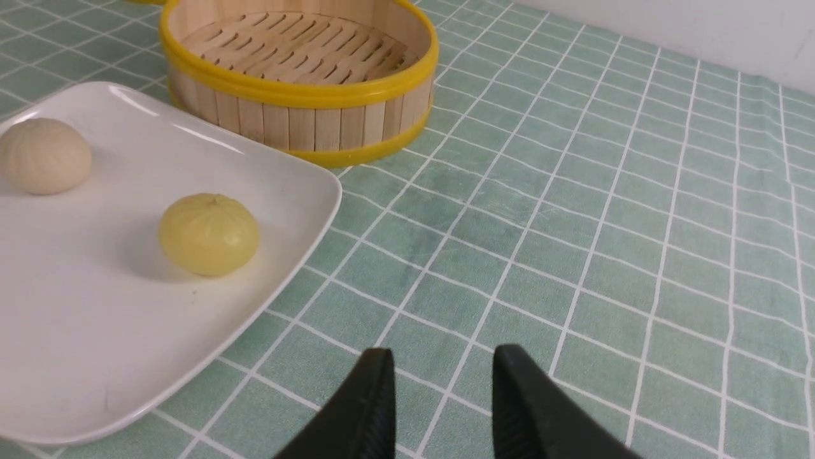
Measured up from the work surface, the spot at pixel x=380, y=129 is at 1.1 inches.
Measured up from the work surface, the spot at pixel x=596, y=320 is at 0.0 inches.
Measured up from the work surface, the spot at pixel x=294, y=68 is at 1.1 inches.
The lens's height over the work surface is 10.7 inches.
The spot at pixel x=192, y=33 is 1.4 inches above the work surface.
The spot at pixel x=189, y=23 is 1.7 inches above the work surface.
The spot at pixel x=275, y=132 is 1.1 inches above the work surface.
